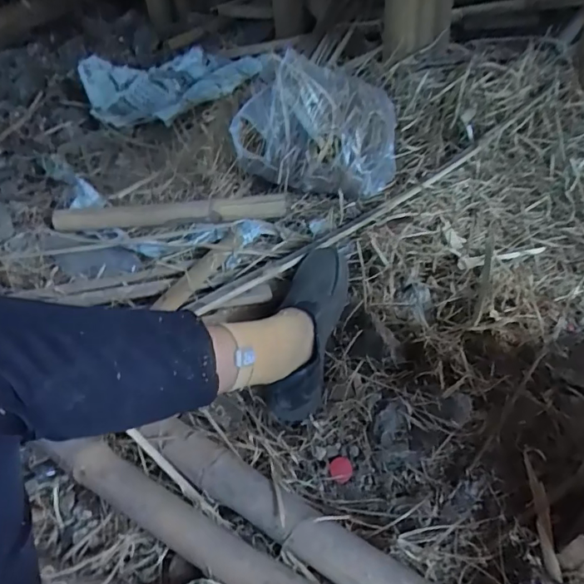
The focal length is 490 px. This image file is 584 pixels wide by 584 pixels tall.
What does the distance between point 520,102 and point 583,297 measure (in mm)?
451

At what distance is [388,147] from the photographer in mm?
857

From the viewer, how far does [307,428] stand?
66.1 centimetres

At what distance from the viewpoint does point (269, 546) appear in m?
0.538

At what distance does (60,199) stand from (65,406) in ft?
2.325

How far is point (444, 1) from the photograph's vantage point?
1217mm

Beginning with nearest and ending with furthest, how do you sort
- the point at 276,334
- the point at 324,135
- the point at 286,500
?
the point at 286,500 < the point at 276,334 < the point at 324,135

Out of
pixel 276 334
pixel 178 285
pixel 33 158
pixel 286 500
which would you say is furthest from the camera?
pixel 33 158

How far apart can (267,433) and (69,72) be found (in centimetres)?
138.7

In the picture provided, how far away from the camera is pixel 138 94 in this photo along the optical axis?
124.7cm

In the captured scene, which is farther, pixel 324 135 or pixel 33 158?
pixel 33 158

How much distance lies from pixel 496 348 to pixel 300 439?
1.004ft

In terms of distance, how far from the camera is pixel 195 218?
897mm

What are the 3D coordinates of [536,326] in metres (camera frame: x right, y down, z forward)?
(0.373, 0.053, 0.739)

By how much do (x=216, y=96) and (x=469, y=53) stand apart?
57.6 centimetres

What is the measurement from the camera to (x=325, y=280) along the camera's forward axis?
718mm

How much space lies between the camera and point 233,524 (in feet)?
1.828

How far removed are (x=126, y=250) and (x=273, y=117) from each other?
351mm

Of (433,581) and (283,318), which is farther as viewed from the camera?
(283,318)

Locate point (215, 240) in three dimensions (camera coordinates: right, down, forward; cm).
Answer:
(-13.7, -9.2, 87.7)

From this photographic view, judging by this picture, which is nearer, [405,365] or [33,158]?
[405,365]

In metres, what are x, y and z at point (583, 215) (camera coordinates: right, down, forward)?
(0.507, -0.132, 0.844)

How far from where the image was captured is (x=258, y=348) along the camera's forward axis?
62.9 cm
